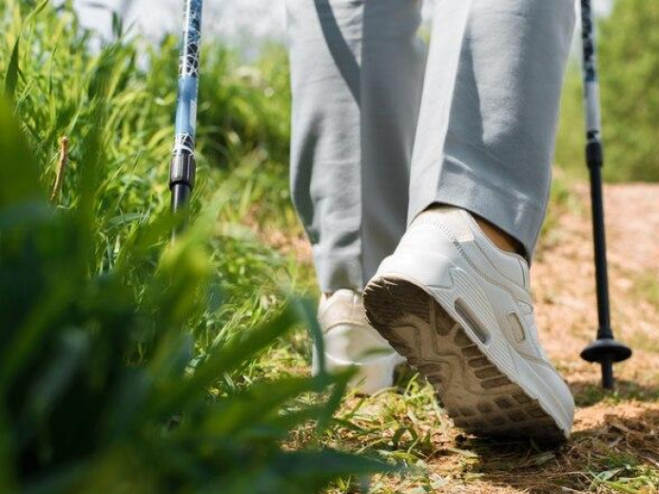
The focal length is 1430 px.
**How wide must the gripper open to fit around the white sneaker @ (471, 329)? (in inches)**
4.6 in

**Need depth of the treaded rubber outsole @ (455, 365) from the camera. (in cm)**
119.6 cm

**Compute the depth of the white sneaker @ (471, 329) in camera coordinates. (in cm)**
118.0 cm

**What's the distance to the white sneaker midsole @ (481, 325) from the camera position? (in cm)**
119.1 cm

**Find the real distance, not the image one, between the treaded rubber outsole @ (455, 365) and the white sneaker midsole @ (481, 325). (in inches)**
1.6 in

